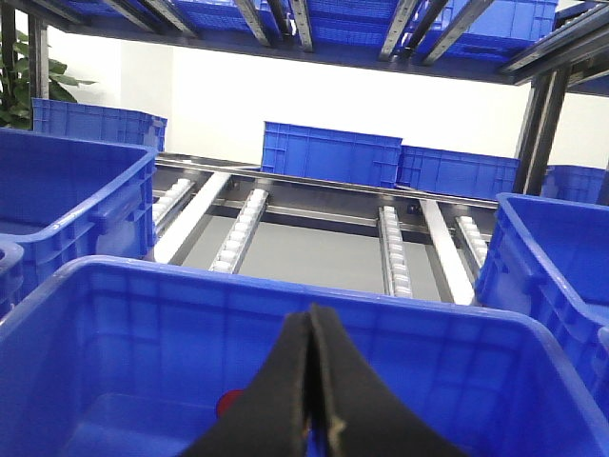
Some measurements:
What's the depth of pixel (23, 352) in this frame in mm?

354 millimeters

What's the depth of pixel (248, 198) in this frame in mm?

1047 millimeters

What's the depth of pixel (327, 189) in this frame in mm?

1100 millimeters

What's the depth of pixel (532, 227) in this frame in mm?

733 millimeters

